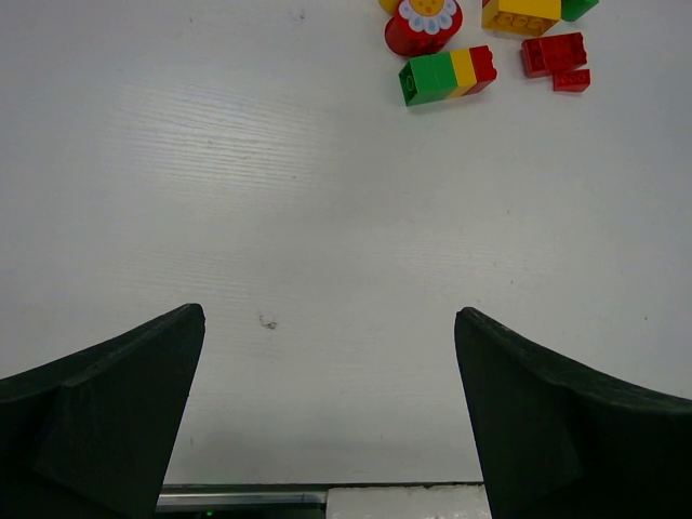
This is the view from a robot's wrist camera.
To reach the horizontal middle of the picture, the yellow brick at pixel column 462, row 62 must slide left.
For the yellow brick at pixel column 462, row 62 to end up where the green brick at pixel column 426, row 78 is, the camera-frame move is 0.033 metres to the left, 0.017 metres down and 0.006 metres back.
